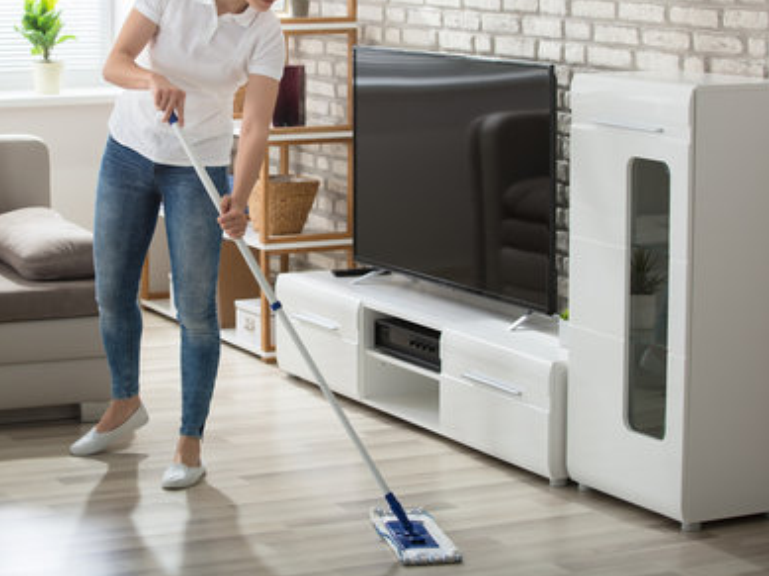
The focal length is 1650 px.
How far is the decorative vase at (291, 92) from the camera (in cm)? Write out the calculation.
Opposite edges: (290, 64), (289, 127)
Real size ≈ 21.2 cm
Size in pixels = √((290 - 289)² + (127 - 64)²) = 63 px
Depth = focal length × real size / size in pixels = 1650 × 21.2 / 63 = 555.2 cm
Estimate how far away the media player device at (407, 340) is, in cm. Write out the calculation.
Opposite edges: (373, 331), (440, 352)
Real size ≈ 20.5 cm
Size in pixels = √((440 - 373)² + (352 - 331)²) = 70 px
Depth = focal length × real size / size in pixels = 1650 × 20.5 / 70 = 483.2 cm
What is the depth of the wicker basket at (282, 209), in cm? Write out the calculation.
Opposite edges: (252, 203), (314, 203)
Real size ≈ 21.3 cm
Size in pixels = 314 - 252 = 62 px
Depth = focal length × real size / size in pixels = 1650 × 21.3 / 62 = 566.9 cm
